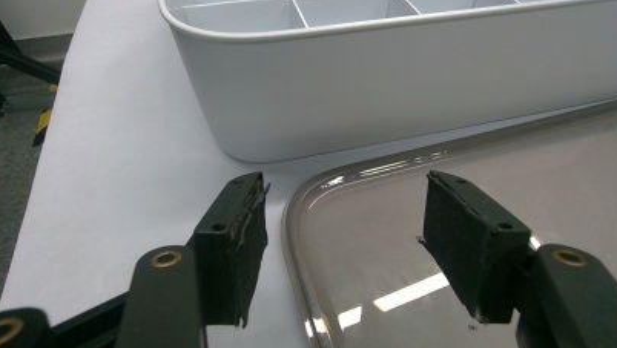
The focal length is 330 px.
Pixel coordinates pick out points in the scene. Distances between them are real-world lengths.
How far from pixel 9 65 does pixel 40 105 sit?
0.143m

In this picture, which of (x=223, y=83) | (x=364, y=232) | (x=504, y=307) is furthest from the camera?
(x=364, y=232)

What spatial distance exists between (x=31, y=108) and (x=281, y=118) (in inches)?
54.30

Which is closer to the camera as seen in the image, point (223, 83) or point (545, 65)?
point (223, 83)

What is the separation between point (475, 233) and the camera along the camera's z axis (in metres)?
0.075

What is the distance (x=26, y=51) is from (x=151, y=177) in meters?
1.523

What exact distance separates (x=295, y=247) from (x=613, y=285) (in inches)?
4.38

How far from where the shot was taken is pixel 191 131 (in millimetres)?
198

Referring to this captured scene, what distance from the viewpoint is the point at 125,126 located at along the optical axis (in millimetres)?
201

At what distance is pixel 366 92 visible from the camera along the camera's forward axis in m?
0.152

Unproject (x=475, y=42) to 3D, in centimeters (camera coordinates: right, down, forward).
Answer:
(7.2, -5.7, 14.4)

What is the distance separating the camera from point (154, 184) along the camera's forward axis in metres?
0.174

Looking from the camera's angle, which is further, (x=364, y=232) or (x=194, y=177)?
(x=194, y=177)

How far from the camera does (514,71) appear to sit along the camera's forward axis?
166 mm

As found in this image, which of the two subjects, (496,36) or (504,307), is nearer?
(504,307)

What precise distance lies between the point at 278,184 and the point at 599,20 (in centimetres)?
17.0

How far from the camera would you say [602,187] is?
0.173 meters

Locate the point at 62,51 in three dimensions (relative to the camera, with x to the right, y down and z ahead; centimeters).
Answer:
(-95.8, -47.8, 130.2)

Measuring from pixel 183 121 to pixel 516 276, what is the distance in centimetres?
18.7

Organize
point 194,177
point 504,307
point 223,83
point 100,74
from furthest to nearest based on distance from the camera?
point 100,74
point 194,177
point 223,83
point 504,307

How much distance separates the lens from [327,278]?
0.141 meters

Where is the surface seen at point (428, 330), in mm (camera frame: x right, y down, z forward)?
(47, 61, 128)

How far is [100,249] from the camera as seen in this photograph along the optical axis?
0.494 feet
